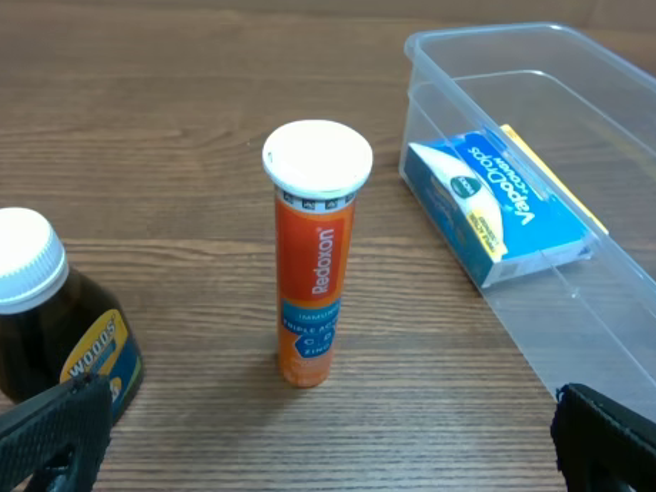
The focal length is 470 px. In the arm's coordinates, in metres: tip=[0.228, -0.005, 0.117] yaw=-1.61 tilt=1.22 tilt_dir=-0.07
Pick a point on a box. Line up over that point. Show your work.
Box: at (499, 206)
Spot straight below the gripper: below the image
Gap right in the image ~ 0.102 m
Gap up in the image ~ 0.152 m
Image right, in the arm's axes = (cos(yaw), sin(yaw)) = (cos(-1.61), sin(-1.61)) = (-0.039, -0.999)
Image up, in the arm's axes = (-sin(yaw), cos(yaw)) = (0.999, -0.039)
Move = gap right * image right + gap up * image up = 0.102 * (-0.039, -0.999) + 0.152 * (0.999, -0.039) = (0.148, -0.108) m
Target = tip + move = (0.228, -0.005) + (0.148, -0.108) = (0.376, -0.113) m
Length of the move = sqrt(0.148**2 + (-0.108)**2) = 0.183 m
Lined up before moving (within 0.02 m)? 0.183 >= 0.02, so no
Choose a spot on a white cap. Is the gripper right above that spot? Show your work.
White cap: at (23, 307)
Spot straight below the gripper: below the image
Gap right in the image ~ -0.092 m
Gap up in the image ~ 0.040 m
Image right, in the arm's axes = (cos(yaw), sin(yaw)) = (cos(-1.61), sin(-1.61)) = (-0.039, -0.999)
Image up, in the arm's axes = (-sin(yaw), cos(yaw)) = (0.999, -0.039)
Move = gap right * image right + gap up * image up = -0.092 * (-0.039, -0.999) + 0.040 * (0.999, -0.039) = (0.044, 0.090) m
Target = tip + move = (0.228, -0.005) + (0.044, 0.090) = (0.272, 0.085) m
Length of the move = sqrt(0.044**2 + 0.090**2) = 0.100 m
Lined up (within 0.02 m)? 0.100 >= 0.02, so no
